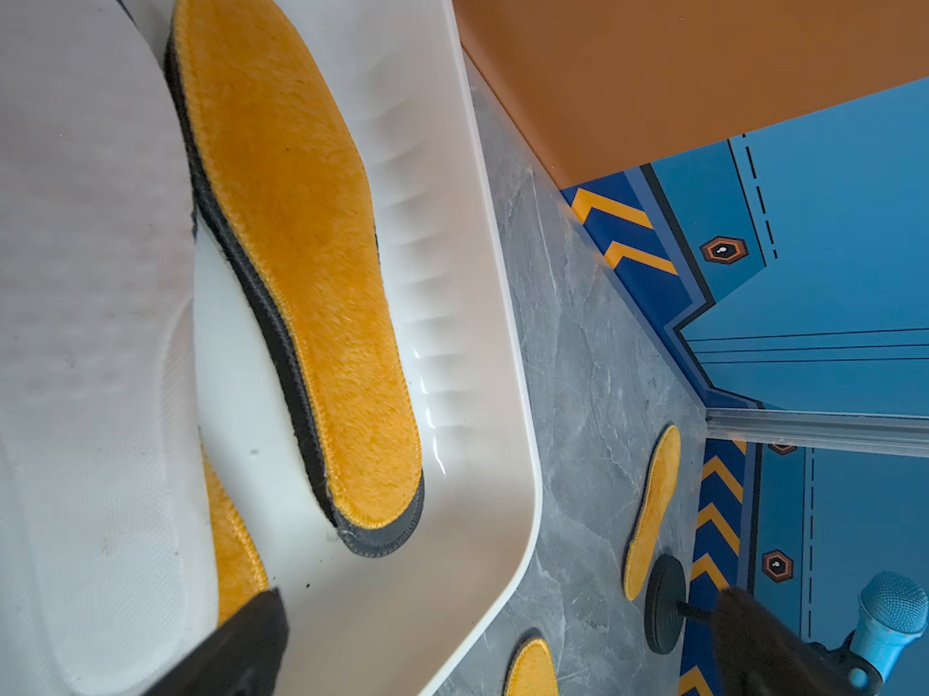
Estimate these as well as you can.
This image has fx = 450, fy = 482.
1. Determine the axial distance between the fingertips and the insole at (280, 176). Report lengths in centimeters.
Counting only the direction the gripper points, the insole at (280, 176) is ahead of the jaw tips by 14.3 centimeters.
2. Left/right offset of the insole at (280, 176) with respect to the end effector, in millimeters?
Centering the tool tip on the insole at (280, 176) calls for a sideways translation of 96 millimeters left.
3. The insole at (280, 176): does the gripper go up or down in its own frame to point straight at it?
In gripper coordinates, the vertical direction toward the insole at (280, 176) is up.
